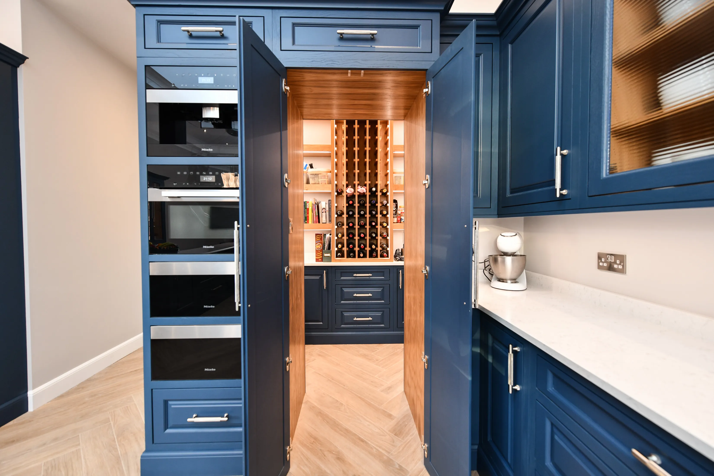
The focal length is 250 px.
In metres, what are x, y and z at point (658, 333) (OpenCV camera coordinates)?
(1.13, 0.36, 0.95)

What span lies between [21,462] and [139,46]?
246 cm

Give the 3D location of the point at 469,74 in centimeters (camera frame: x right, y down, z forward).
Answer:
(47, -68, 105)

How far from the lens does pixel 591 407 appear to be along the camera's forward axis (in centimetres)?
76

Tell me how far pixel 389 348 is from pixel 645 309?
221cm

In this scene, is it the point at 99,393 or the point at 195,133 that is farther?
the point at 99,393

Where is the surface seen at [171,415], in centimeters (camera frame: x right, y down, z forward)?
(-104, 100, 143)

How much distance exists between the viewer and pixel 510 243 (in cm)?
152

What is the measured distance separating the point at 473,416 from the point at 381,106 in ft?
6.86

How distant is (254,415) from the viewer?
3.51 feet

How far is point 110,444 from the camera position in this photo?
1610mm

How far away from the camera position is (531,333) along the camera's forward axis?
0.95 meters

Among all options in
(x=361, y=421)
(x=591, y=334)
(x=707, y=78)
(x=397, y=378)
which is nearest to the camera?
(x=707, y=78)

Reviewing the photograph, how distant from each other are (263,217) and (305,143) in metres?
2.40

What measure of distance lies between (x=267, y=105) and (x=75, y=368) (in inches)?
110

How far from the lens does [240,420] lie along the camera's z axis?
4.75ft

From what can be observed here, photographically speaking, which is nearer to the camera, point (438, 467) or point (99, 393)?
point (438, 467)

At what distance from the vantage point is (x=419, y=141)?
1.66 metres

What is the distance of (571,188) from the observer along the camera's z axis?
109 centimetres

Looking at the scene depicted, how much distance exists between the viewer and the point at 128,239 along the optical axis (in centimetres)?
273

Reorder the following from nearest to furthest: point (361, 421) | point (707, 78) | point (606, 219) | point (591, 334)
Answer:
1. point (707, 78)
2. point (591, 334)
3. point (606, 219)
4. point (361, 421)

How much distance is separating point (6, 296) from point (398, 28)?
308 centimetres
